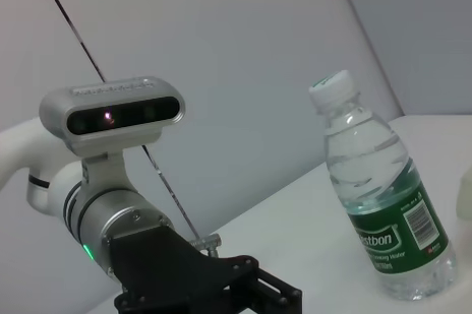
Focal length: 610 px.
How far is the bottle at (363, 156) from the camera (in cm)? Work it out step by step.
Physical size ~ 18.0 cm
Edges: (325, 78), (432, 294)
Size in pixels = sqrt((432 - 325)**2 + (294 - 78)**2) = 241 px
Distance from the camera = focal length * physical size / size in pixels = 610 * 18.0 / 241 = 45.6 cm
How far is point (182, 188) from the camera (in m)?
0.885
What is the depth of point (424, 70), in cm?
80.8
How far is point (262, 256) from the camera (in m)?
0.699
